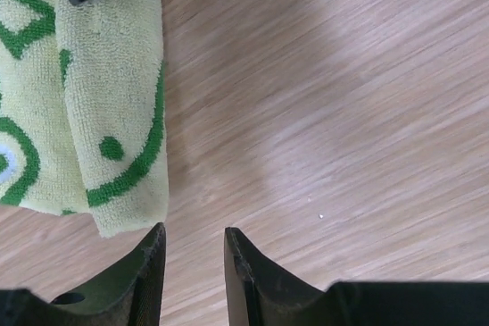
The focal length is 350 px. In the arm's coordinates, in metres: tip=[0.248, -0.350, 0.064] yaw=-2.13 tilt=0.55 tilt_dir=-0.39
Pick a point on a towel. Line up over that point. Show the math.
Towel: pixel (42, 104)
Going straight down, the gripper lands at: (207, 194)
Offset right in the image ≈ -0.085 m
Offset up in the image ≈ 0.048 m
Image right, in the arm's axes = (cos(yaw), sin(yaw)) = (cos(-2.13), sin(-2.13)) = (-0.531, -0.848)
Image up, in the arm's axes = (-sin(yaw), cos(yaw)) = (0.848, -0.531)
Move = offset right * image right + offset up * image up = -0.085 * (-0.531, -0.848) + 0.048 * (0.848, -0.531) = (0.086, 0.047) m
New position = tip + move = (0.248, -0.350) + (0.086, 0.047) = (0.334, -0.303) m
Distance to move = sqrt(0.086^2 + 0.047^2) = 0.098 m
Lined up before the move (within 0.02 m)? 0.098 >= 0.02, so no
